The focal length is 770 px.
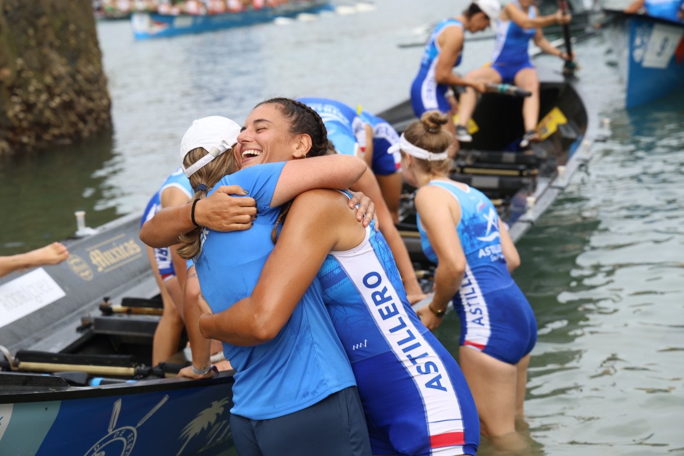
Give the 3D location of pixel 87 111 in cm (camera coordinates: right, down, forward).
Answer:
(-513, -235, 1555)

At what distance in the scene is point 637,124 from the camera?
12.7 m

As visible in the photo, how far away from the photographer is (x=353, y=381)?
252 cm

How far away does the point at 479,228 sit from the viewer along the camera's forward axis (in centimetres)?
397

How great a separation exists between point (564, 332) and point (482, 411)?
2263mm

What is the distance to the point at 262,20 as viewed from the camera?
4775 centimetres

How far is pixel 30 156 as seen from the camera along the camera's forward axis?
13.7 metres

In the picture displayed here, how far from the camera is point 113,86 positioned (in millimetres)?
23281

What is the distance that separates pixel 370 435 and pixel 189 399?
1361 mm

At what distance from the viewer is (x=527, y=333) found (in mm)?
4062

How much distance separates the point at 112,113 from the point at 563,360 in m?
15.2

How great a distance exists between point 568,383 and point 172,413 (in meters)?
2.83

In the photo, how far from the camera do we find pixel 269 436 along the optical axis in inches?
97.2

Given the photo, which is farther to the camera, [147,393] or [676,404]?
[676,404]

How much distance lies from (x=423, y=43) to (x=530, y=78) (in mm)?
12185

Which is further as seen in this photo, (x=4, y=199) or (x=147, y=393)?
(x=4, y=199)

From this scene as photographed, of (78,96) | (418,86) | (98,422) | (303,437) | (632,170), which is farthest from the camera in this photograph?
(78,96)

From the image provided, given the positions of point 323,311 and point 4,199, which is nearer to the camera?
point 323,311

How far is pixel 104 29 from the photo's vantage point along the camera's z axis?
2115 inches

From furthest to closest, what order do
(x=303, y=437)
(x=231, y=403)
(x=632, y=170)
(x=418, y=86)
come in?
(x=632, y=170) → (x=418, y=86) → (x=231, y=403) → (x=303, y=437)

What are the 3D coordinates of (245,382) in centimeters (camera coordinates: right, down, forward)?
(-32, 51, 255)

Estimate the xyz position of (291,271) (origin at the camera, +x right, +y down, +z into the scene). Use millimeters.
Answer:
(-152, 132, 2312)

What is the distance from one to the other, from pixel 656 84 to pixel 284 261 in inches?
533
